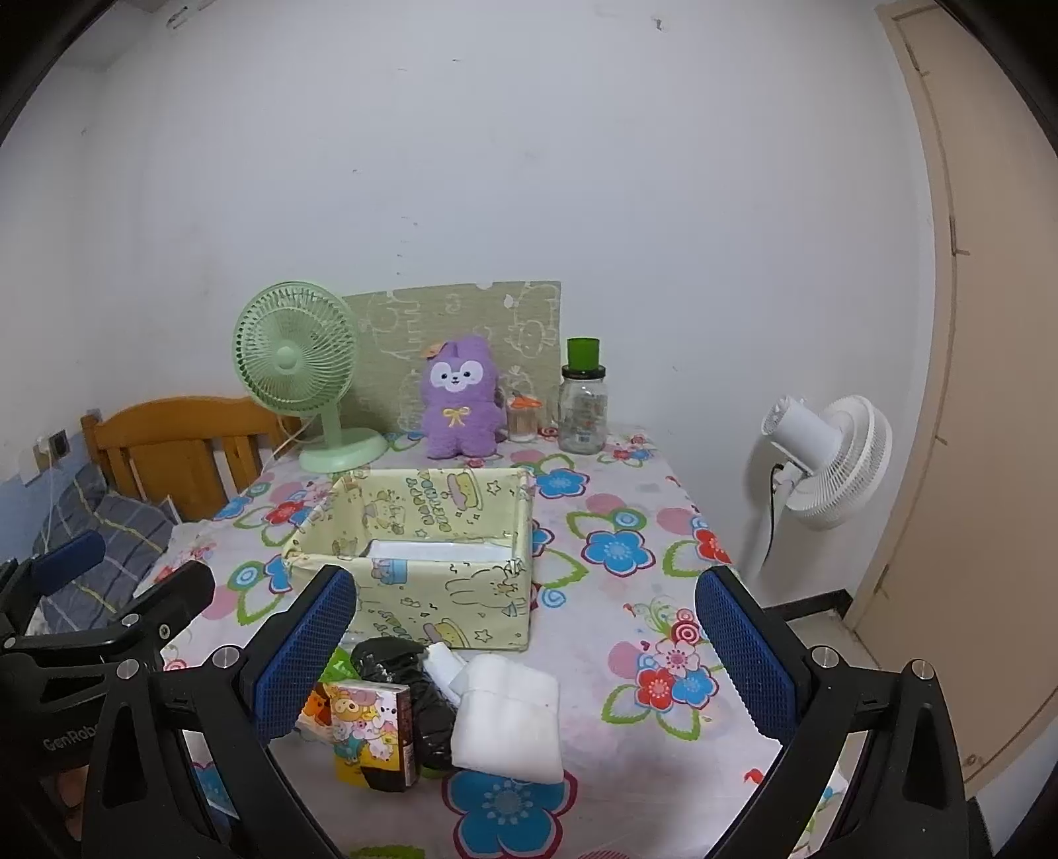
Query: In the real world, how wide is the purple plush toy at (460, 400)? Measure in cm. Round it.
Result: Around 13 cm
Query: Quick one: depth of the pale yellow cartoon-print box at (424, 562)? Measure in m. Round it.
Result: Around 0.27 m
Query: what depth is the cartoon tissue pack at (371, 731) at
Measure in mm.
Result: Around 196 mm
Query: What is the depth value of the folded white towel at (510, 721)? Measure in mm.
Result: Around 219 mm
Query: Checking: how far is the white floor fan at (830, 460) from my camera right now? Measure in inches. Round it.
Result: Around 24 in
